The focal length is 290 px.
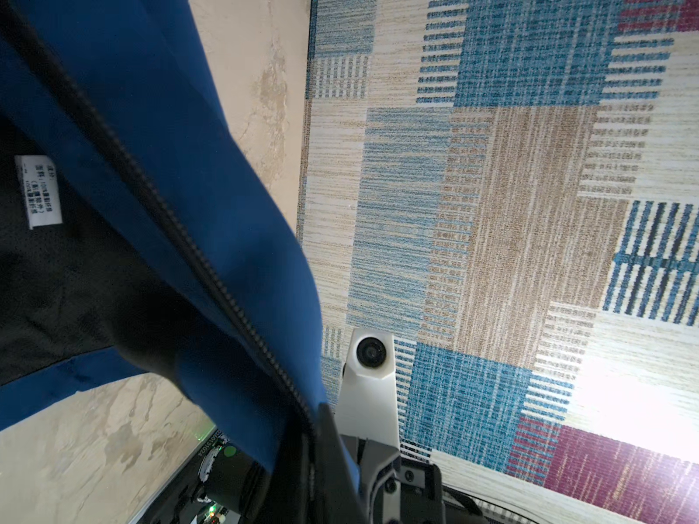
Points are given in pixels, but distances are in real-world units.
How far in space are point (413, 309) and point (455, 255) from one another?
0.123 metres

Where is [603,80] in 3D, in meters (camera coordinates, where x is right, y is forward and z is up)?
(0.354, 0.461, 0.241)

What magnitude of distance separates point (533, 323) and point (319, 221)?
415mm

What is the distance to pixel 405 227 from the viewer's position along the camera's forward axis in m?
0.565

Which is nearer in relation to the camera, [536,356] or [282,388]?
[282,388]

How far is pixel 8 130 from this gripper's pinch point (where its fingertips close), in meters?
0.180

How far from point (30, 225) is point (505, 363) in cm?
64.7

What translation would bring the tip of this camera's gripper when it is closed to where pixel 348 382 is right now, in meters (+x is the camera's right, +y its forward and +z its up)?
(0.011, 0.128, -0.036)

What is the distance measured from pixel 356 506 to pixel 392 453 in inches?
5.96

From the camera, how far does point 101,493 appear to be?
225mm

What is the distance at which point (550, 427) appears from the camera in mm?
576

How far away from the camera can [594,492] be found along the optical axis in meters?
0.583

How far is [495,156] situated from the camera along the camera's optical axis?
0.510 m

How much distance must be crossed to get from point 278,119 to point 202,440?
1.378ft

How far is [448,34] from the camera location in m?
0.492

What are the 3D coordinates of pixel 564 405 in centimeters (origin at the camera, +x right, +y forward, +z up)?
(36.0, 56.2, -22.9)

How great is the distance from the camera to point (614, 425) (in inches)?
21.62

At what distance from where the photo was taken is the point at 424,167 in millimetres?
538

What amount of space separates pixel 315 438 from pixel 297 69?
0.509 meters

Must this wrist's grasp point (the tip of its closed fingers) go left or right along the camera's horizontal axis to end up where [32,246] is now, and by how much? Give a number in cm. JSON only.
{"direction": "left", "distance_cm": 15.0}

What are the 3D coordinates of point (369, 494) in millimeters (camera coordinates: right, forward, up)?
(10, 172, -122)

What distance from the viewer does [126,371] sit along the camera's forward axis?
20.1cm

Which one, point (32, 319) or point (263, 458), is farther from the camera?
point (32, 319)

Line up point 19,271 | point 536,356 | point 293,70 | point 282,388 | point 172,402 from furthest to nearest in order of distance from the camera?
point 536,356, point 293,70, point 172,402, point 19,271, point 282,388

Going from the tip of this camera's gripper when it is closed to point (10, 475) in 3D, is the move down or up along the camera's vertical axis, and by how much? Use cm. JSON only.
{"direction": "down", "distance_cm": 7.7}

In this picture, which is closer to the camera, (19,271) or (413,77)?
(19,271)

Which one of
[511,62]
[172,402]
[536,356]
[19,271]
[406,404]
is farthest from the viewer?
[406,404]
